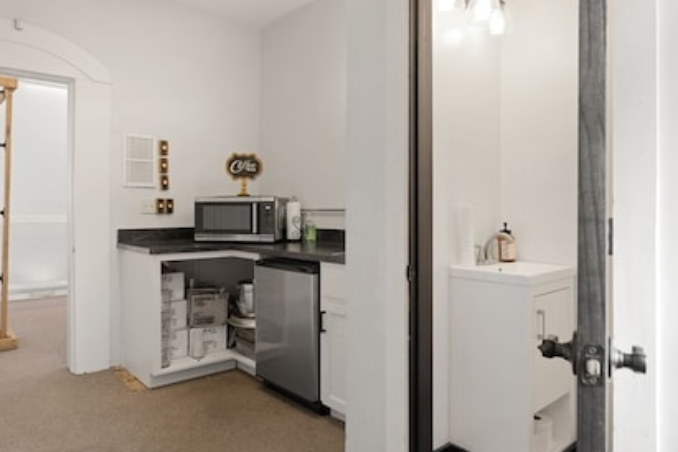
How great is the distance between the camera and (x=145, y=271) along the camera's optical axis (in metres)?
3.03

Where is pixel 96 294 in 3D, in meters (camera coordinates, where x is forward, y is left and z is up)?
(3.19, 1.66, -0.46)

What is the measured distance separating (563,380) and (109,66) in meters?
3.31

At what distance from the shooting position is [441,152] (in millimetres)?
2107

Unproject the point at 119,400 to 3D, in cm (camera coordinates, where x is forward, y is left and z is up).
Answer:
(278, 129, -102)

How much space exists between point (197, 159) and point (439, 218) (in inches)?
91.2

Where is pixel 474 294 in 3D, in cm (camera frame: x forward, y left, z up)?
(210, -56, -29)

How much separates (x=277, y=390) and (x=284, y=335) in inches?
16.6

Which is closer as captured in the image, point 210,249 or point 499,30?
point 499,30

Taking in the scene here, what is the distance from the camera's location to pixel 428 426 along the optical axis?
67.9 inches

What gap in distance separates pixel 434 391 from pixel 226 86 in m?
2.89

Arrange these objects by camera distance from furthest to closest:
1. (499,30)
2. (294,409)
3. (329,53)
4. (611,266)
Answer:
(329,53) > (294,409) > (499,30) > (611,266)

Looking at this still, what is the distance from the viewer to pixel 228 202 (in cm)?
330

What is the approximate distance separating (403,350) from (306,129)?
231 cm

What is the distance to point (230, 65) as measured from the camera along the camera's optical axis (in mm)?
3891

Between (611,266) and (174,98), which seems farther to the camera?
(174,98)

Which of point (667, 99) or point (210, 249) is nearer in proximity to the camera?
point (667, 99)

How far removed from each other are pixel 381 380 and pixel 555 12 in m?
1.88

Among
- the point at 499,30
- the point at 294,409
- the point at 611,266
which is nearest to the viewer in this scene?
the point at 611,266

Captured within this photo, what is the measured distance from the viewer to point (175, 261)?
139 inches

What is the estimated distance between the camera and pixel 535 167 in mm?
2440

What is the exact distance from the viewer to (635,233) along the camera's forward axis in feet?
2.90

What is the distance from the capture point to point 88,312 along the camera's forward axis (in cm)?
316
